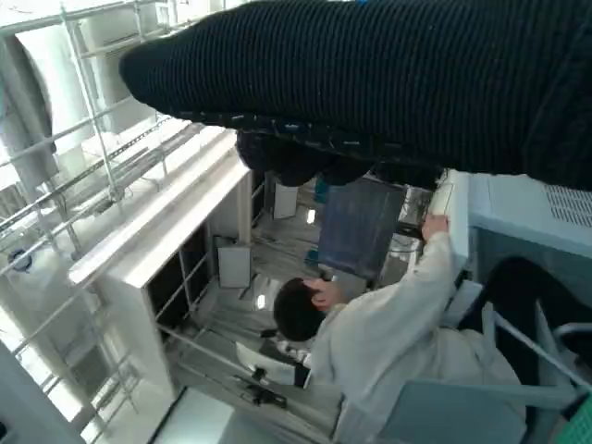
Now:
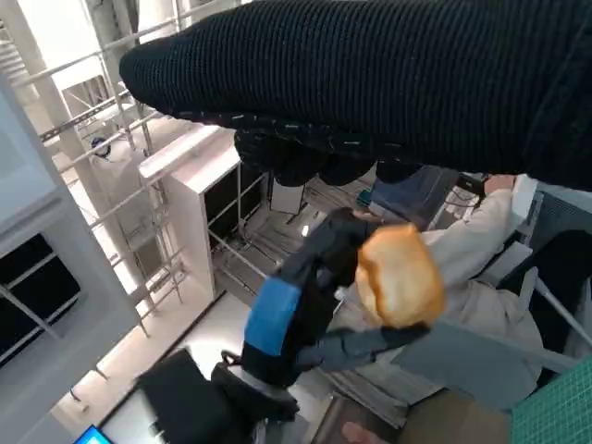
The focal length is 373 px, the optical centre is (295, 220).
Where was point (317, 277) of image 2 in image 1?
moved
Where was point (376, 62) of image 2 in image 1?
on the gripper
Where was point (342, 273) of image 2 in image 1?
moved
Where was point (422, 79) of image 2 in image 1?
on the gripper
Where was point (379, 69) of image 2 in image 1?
on the gripper
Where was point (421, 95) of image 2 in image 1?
on the gripper
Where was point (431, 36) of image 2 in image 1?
on the gripper
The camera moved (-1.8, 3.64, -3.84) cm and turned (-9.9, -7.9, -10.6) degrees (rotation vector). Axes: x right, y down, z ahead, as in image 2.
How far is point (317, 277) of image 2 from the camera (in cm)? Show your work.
Same point in image 1: it moved, so can't triangulate
Depth ≈ 25.1 cm
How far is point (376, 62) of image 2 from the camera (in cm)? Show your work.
Same point in image 1: it moves with the camera, so can't triangulate
Depth ≈ 7.1 cm
